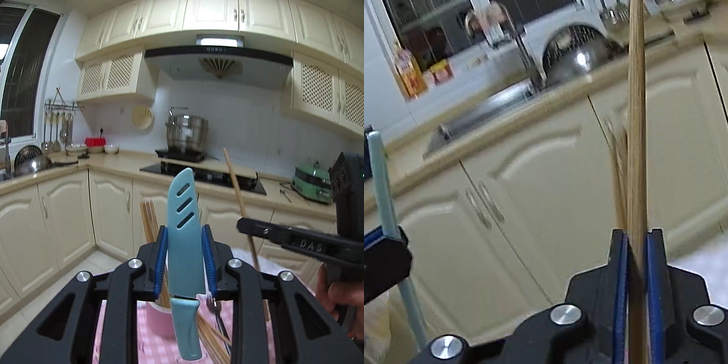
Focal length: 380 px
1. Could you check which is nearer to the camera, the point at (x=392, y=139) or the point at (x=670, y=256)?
the point at (x=670, y=256)
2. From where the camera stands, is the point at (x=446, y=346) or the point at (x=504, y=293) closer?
the point at (x=446, y=346)
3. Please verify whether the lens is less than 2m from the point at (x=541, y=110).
yes
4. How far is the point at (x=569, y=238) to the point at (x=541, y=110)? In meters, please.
roughly 0.43m
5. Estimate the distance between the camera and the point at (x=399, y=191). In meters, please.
roughly 1.10m
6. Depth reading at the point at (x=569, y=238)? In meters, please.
roughly 1.26m
